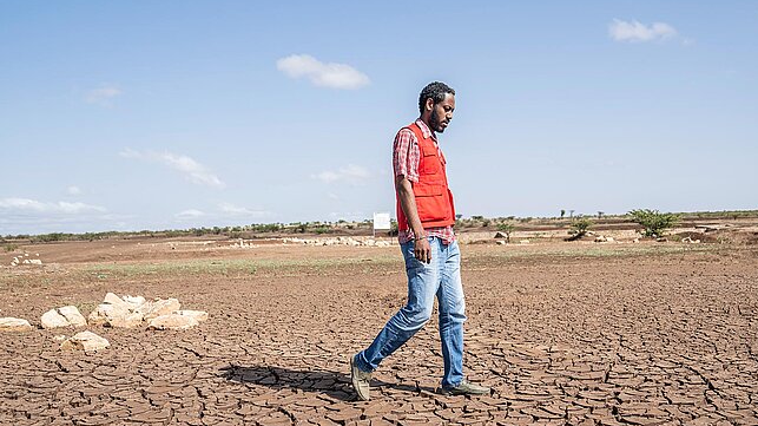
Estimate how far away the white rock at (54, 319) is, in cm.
841.4
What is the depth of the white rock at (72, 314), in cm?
855.5
